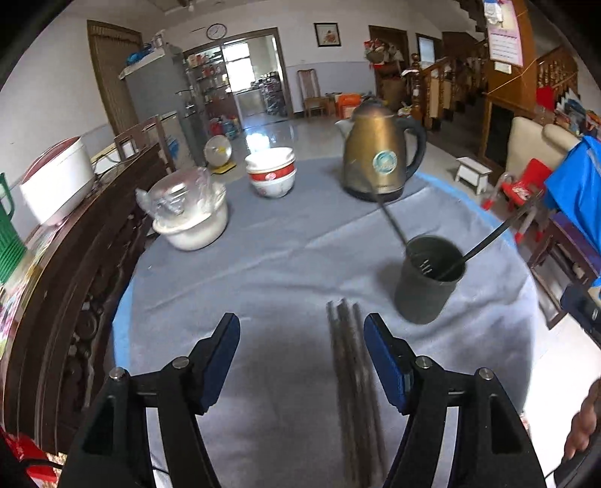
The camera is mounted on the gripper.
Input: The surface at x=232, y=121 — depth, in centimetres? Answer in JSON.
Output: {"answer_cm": 352.2}
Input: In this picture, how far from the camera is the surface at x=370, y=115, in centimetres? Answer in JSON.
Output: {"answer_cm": 39.0}
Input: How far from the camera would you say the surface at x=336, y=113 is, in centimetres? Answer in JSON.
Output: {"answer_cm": 368.5}
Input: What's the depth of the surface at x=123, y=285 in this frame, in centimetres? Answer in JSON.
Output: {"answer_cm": 44.0}
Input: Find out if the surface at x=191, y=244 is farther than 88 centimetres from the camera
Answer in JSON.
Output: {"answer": false}
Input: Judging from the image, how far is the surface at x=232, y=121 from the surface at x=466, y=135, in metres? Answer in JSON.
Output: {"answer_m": 3.708}
